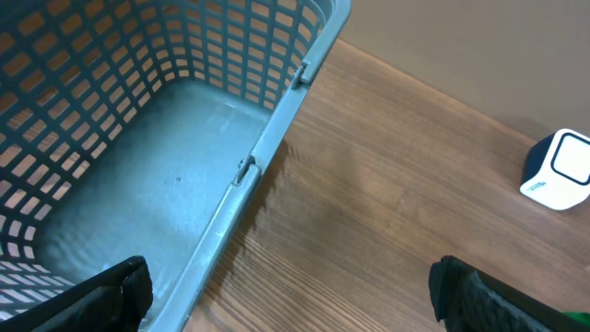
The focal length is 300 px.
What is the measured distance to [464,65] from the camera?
0.607m

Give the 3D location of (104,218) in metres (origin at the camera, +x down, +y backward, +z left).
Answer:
(0.076, -0.435, 0.281)

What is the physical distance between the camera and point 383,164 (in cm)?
55.9

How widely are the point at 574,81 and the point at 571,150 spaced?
0.404ft

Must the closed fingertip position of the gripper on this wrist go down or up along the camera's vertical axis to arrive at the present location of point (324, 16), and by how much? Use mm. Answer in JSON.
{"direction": "up", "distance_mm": 192}

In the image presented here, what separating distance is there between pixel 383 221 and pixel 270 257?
0.198 meters

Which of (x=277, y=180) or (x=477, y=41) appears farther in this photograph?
(x=477, y=41)

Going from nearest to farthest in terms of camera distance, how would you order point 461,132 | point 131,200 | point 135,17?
point 135,17 < point 131,200 < point 461,132

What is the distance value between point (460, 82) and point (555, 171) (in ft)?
0.801

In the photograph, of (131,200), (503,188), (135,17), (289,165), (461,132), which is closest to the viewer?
(135,17)

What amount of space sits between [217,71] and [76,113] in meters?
0.222

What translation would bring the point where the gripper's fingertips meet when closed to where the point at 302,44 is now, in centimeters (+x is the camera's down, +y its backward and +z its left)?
(-19.4, -29.7, -1.0)

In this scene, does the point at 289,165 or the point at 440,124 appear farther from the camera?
the point at 440,124

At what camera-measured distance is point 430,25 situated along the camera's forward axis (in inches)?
22.91

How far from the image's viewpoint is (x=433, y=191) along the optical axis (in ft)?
1.796

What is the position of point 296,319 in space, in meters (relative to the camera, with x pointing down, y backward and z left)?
(0.214, -0.417, -0.001)

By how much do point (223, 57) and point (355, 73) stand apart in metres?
0.311

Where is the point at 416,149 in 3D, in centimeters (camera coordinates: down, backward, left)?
(-3.3, -58.6, -23.6)

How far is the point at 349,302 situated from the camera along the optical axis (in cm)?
43.8

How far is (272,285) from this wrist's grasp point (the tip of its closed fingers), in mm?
367

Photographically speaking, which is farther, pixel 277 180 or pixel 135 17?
pixel 277 180

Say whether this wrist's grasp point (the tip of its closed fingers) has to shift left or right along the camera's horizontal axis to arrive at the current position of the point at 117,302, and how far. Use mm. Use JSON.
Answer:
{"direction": "left", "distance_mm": 46}

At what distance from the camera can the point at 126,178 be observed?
0.465m

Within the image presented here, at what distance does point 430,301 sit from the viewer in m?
0.454

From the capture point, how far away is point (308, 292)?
0.436m

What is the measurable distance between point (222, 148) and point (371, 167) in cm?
27.1

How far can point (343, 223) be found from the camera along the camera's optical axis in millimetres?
494
